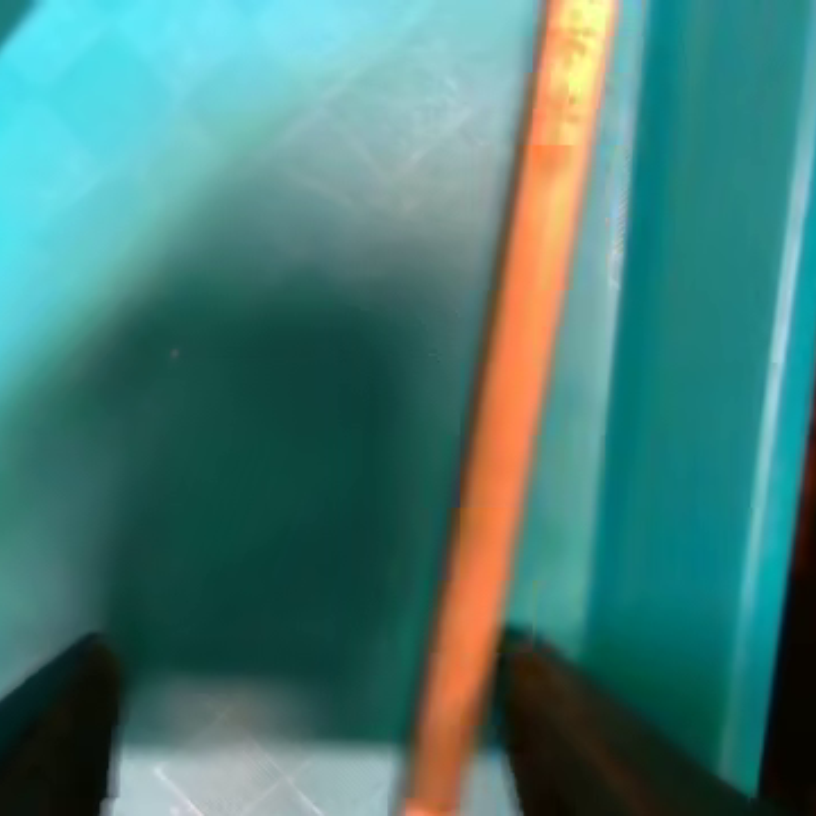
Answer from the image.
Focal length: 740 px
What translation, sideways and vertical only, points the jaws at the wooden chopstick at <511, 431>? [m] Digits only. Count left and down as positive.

(-0.026, -0.029)

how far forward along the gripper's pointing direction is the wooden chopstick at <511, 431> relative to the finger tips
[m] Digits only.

0.012

